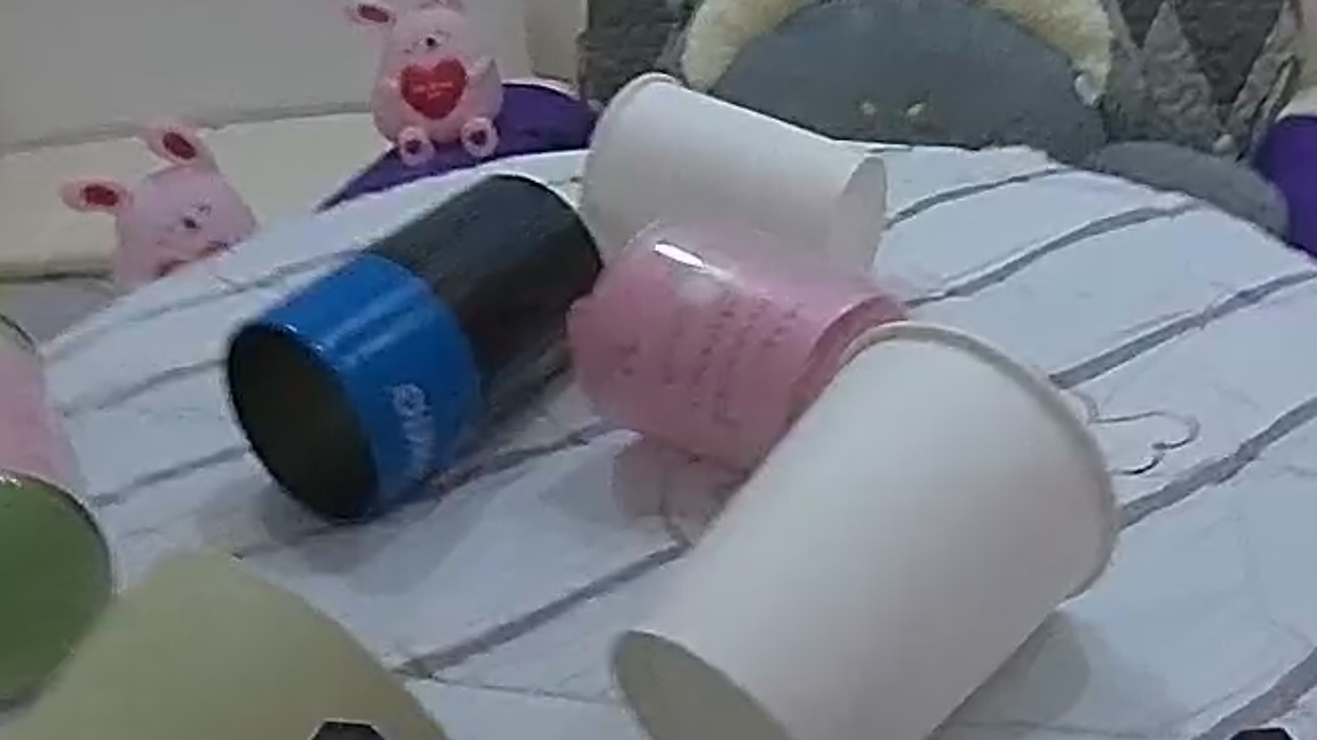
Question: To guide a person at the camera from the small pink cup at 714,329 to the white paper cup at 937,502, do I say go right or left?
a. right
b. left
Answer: a. right

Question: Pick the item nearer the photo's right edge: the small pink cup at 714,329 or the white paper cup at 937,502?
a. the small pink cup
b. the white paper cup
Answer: b. the white paper cup

